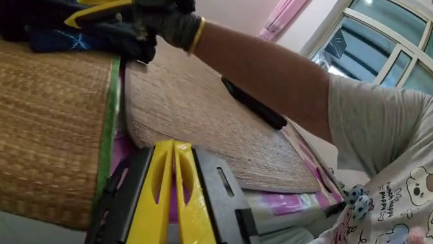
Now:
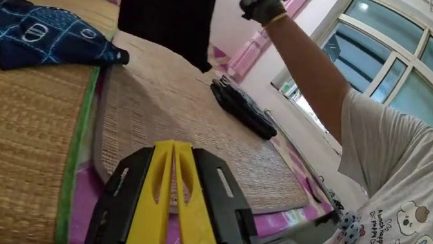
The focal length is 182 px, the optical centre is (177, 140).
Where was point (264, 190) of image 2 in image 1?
[278, 173]
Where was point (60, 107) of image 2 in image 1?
[92, 84]
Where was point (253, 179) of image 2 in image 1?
[268, 162]
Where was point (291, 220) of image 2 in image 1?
[304, 203]
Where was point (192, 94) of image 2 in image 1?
[206, 84]
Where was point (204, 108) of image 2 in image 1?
[217, 97]
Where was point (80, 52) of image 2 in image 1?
[105, 40]
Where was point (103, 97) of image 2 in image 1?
[127, 80]
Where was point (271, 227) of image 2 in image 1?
[286, 206]
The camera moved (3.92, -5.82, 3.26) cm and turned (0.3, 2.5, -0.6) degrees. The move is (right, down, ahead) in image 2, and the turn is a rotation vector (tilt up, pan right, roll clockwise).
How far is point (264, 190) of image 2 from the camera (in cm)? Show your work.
Same point in image 1: (278, 173)
Lens distortion: too large to triangulate
Depth by eye ≈ 64.3 cm
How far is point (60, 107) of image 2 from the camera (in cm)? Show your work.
Same point in image 1: (92, 84)
Lens distortion: too large to triangulate
Depth by eye ≈ 34.0 cm
